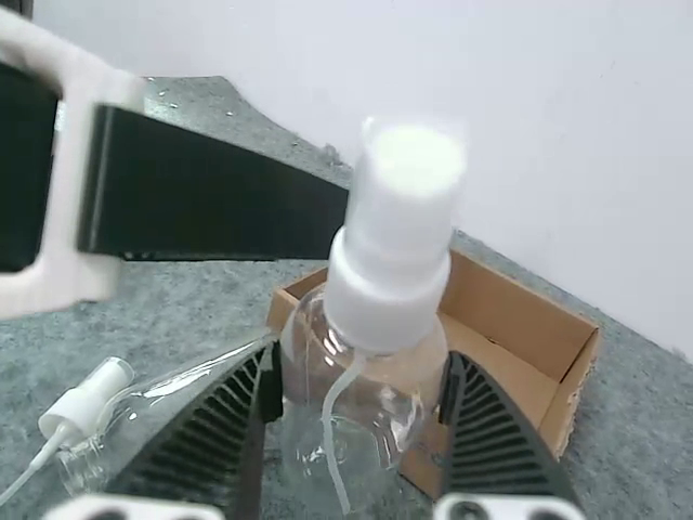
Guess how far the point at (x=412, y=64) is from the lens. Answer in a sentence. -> The distance between the lens and the point at (x=412, y=64) is 553 millimeters.
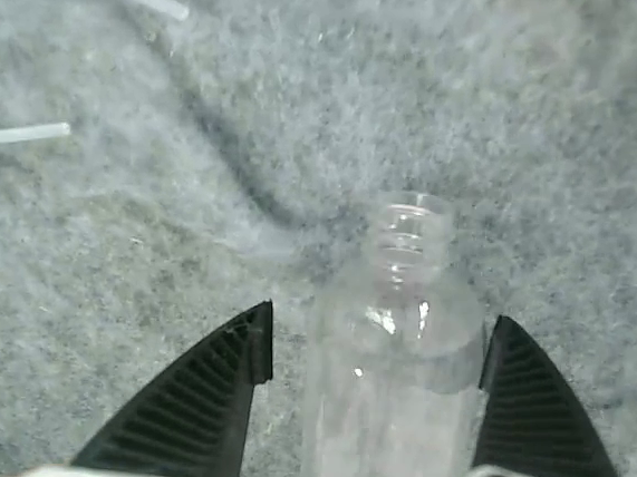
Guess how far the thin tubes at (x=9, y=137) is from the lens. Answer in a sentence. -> The distance between the lens and the thin tubes at (x=9, y=137) is 129 millimeters.
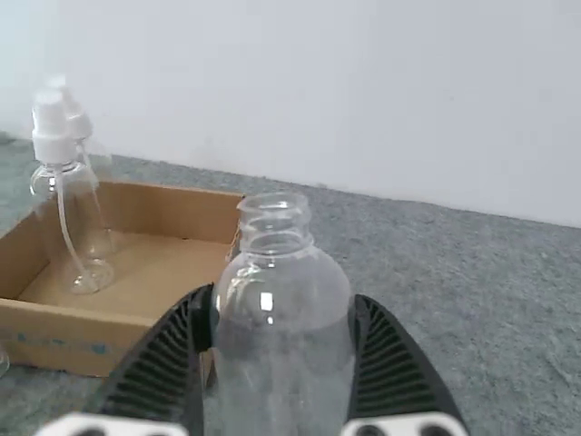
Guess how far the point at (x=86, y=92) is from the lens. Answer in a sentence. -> The distance between the lens and the point at (x=86, y=92) is 516 millimeters.
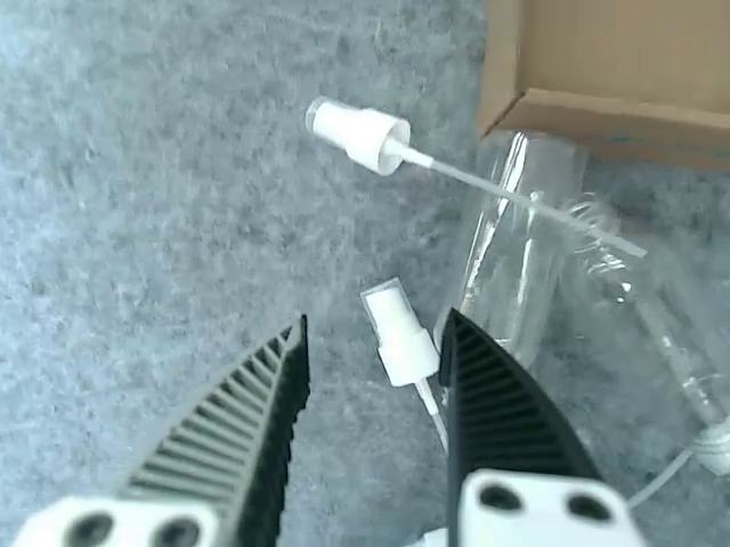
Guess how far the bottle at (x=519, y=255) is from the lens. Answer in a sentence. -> The distance between the lens and the bottle at (x=519, y=255) is 210 millimeters.
